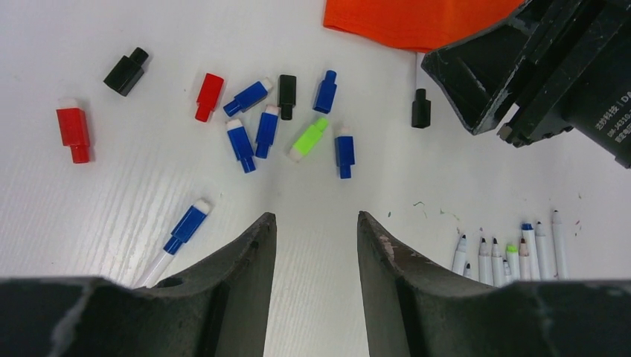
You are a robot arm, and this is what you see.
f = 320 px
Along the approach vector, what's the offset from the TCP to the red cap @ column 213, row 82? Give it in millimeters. About 119 mm.
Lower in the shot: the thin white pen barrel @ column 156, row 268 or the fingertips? The thin white pen barrel @ column 156, row 268.
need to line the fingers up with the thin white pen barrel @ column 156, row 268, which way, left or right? Left.
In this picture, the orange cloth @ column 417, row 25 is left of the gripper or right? Right.
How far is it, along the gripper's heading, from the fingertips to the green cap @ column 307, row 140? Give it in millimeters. About 100 mm.
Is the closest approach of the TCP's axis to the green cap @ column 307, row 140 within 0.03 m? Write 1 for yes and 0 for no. 0
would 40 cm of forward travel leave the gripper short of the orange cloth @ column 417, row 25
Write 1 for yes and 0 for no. 0
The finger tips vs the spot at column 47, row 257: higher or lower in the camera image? Higher.
